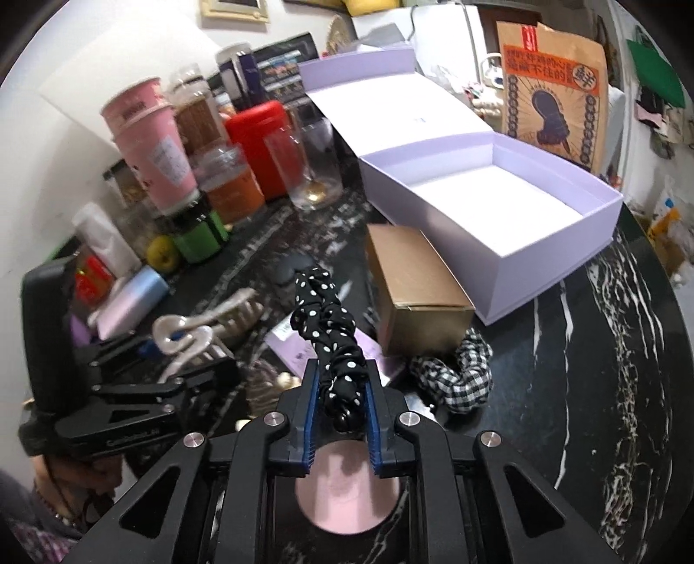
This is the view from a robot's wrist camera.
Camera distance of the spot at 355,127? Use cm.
Around 29cm
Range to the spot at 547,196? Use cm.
Around 24cm
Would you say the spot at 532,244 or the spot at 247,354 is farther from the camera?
The spot at 247,354
